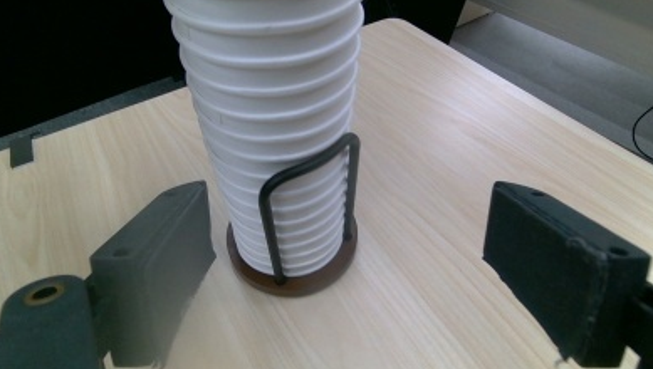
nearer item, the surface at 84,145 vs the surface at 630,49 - the surface at 84,145
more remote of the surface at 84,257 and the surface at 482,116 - the surface at 482,116
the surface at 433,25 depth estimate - 1208 mm
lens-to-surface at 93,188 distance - 350 mm
